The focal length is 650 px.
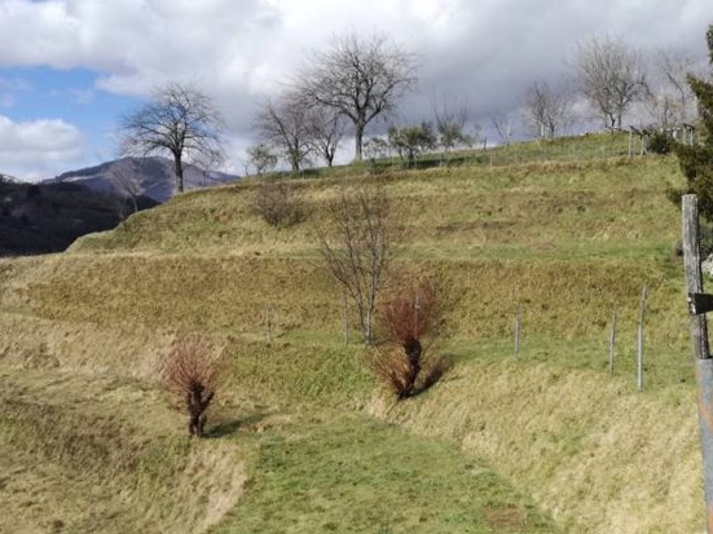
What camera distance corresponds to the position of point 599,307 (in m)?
29.8

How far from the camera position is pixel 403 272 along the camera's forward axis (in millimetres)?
37842

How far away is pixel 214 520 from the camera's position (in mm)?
19494

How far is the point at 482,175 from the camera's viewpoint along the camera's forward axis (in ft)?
173

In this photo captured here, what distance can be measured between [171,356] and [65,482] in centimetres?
918

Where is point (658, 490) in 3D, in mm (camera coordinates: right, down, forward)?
(6577, 4880, 14031)

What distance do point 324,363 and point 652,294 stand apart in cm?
1538

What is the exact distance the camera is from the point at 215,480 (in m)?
22.9

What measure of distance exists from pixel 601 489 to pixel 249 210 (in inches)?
1802

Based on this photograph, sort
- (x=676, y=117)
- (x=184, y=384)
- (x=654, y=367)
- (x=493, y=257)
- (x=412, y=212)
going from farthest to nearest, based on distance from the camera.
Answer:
(x=676, y=117), (x=412, y=212), (x=493, y=257), (x=184, y=384), (x=654, y=367)

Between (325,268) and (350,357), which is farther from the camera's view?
(325,268)

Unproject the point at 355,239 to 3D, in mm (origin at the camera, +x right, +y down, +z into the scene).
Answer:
(-62, -1510, 36187)

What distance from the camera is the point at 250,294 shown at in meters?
41.0

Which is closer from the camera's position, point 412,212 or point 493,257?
point 493,257

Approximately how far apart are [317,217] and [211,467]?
31.1 metres

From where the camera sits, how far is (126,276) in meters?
48.3

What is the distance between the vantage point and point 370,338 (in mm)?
31617

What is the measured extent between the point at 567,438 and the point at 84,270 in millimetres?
42641

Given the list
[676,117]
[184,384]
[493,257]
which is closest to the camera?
[184,384]

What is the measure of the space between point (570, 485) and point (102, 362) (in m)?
28.5

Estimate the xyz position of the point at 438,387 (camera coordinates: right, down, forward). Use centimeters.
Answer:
(328, 483, 2601)

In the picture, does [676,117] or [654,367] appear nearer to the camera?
[654,367]

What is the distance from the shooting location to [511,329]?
30475mm
